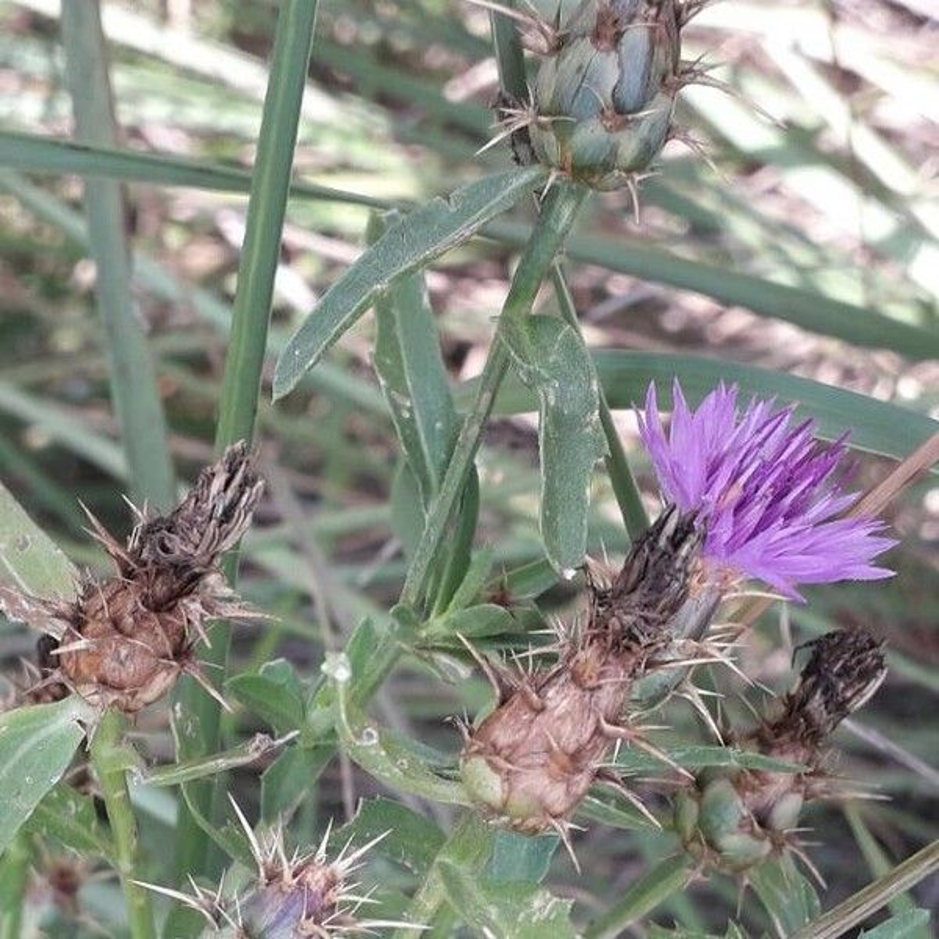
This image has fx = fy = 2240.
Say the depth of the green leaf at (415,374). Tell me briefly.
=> Its depth is about 206 mm.
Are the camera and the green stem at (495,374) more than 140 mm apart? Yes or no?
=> Yes.
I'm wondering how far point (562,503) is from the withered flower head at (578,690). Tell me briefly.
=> Around 17 mm, point to point.
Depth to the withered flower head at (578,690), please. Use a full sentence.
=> The camera is 170 mm from the withered flower head at (578,690).
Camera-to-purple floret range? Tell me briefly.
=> Somewhere near 183 mm.
